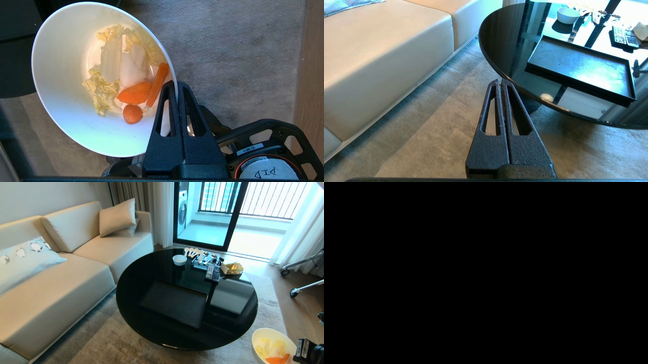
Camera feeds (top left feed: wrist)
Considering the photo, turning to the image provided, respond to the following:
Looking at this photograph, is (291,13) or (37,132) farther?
(37,132)

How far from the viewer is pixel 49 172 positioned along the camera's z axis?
119.0cm

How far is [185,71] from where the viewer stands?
77.0 cm

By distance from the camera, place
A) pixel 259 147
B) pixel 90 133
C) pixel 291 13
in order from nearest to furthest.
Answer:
1. pixel 90 133
2. pixel 259 147
3. pixel 291 13

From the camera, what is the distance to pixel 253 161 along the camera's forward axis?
0.844 feet

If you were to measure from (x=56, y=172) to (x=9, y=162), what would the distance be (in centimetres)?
28.2

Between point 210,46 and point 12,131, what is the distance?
1368 millimetres

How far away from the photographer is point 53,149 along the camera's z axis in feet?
3.614

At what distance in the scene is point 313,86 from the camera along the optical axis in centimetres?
67.5

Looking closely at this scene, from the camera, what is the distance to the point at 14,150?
1.161m

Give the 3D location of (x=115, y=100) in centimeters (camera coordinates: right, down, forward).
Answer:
(-5.0, 0.9, 17.1)

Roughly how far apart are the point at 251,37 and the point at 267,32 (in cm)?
5.8

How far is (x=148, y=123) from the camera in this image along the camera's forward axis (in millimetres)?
163

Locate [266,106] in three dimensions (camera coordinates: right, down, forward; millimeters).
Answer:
(485, 66, 767)

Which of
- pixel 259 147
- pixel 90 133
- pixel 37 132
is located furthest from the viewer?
pixel 37 132

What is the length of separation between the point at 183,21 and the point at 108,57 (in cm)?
59.2

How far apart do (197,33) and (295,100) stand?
541 mm

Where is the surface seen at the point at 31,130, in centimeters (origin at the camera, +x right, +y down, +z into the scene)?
(-86.9, 25.5, 106.2)

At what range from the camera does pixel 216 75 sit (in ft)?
2.466

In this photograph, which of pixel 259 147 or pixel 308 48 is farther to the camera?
pixel 308 48

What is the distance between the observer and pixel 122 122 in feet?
0.555

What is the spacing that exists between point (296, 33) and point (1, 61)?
3.042ft
